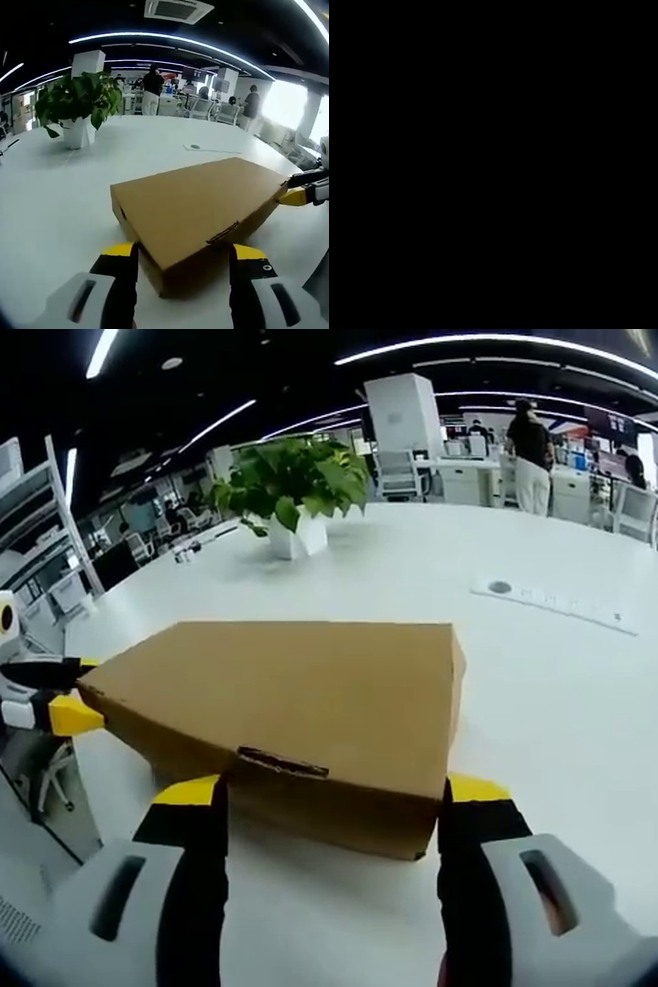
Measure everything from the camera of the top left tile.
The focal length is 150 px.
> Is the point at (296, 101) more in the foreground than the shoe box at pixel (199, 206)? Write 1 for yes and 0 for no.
0
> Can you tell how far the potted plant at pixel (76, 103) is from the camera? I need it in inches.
It's 14.6 inches away.
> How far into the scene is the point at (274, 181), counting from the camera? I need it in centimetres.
Roughly 18.4 centimetres.
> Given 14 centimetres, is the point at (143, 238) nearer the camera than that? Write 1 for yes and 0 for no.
1
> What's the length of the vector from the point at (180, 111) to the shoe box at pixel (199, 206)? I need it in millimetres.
I get 3197 millimetres.
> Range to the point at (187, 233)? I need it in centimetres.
About 9.5 centimetres from the camera.
